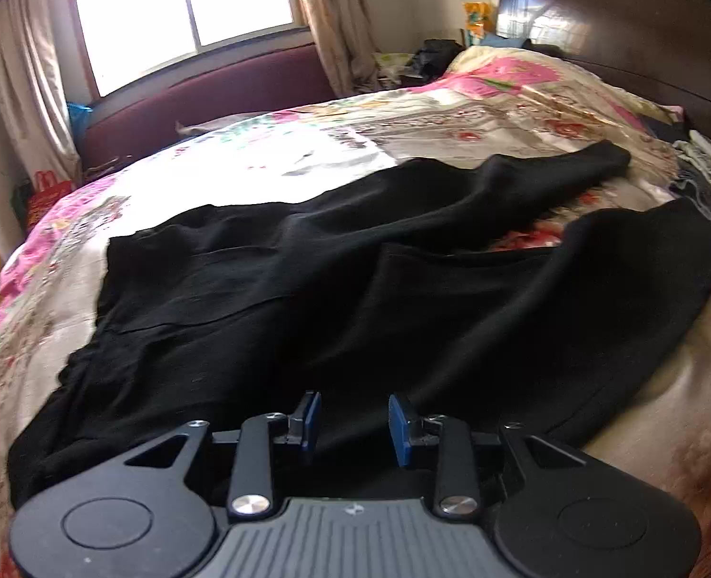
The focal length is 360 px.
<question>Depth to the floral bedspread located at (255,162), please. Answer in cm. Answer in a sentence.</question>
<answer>The estimated depth of the floral bedspread located at (255,162) from the camera is 61.5 centimetres.</answer>
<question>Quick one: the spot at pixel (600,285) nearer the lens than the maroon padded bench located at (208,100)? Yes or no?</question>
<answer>yes</answer>
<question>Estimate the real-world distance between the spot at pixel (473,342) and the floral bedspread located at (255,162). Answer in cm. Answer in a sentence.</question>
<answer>Measured in 3D, the distance from the spot at pixel (473,342) to the floral bedspread located at (255,162) is 56.1 centimetres.</answer>
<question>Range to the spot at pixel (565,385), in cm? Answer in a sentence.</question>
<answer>The distance between the lens and the spot at pixel (565,385) is 16.7 centimetres.</answer>
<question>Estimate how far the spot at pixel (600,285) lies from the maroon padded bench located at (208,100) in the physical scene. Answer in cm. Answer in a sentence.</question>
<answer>The vector from the maroon padded bench located at (208,100) to the spot at pixel (600,285) has a length of 210.1 centimetres.</answer>
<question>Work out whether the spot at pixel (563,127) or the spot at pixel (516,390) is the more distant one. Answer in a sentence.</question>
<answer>Out of the spot at pixel (563,127) and the spot at pixel (516,390), the one further from the camera is the spot at pixel (563,127).</answer>
